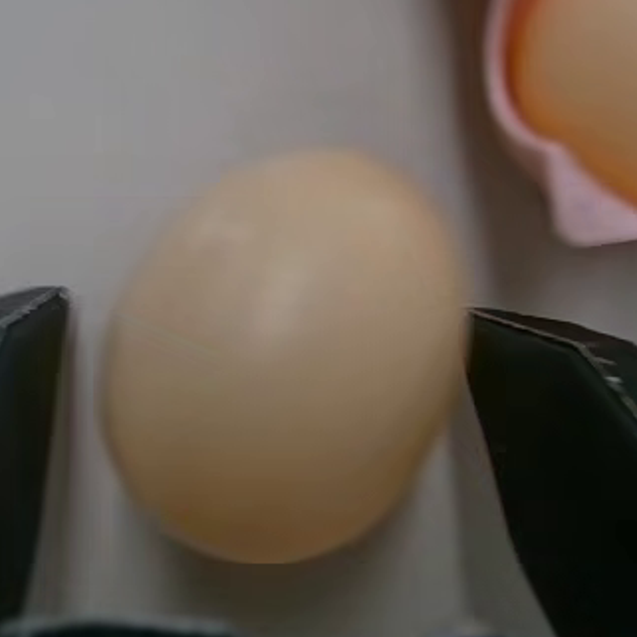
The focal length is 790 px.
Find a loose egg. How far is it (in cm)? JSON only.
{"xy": [278, 348], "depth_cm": 7.5}
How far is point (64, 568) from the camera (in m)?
0.098
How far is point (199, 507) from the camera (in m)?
0.078
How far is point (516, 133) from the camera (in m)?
0.098
